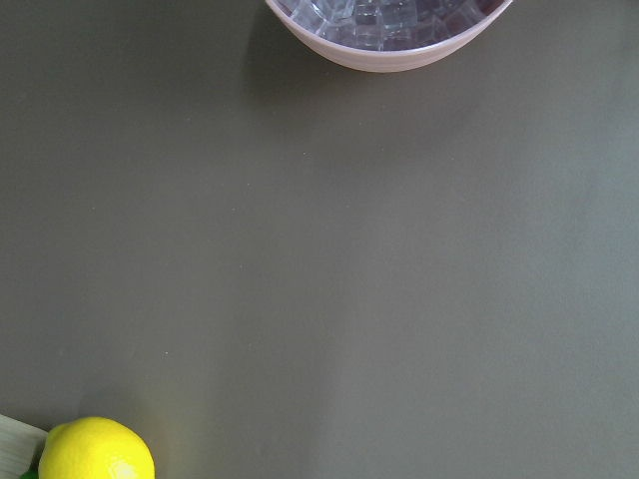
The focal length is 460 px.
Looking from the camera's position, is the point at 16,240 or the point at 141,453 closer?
the point at 141,453

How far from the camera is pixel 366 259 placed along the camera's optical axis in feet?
1.228

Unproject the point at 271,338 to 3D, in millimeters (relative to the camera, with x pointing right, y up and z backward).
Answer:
(-41, -82, -377)

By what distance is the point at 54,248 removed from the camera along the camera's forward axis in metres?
0.401

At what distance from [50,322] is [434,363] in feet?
1.065

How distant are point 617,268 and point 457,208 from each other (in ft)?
0.424

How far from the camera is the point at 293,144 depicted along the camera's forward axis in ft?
1.270

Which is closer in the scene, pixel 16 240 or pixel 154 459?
pixel 154 459

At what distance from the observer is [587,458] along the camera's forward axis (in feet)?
1.138

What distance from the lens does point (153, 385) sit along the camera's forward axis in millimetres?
383

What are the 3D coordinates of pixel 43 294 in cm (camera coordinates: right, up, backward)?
(-24.0, -4.9, -39.9)

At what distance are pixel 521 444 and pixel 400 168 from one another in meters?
0.234

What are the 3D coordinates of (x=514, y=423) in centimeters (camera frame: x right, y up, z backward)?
(14.9, -14.3, -35.4)

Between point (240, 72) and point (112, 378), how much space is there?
0.281 meters

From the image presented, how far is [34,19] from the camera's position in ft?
1.374

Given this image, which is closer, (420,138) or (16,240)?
(420,138)

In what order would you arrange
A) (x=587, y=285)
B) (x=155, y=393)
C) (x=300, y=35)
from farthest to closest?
1. (x=155, y=393)
2. (x=587, y=285)
3. (x=300, y=35)

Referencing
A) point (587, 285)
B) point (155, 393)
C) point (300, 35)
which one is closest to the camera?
point (300, 35)

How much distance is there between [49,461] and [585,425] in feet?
1.309

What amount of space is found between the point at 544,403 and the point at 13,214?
470mm

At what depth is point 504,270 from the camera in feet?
1.192

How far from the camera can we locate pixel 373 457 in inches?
14.26

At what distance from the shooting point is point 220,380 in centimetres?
37.9
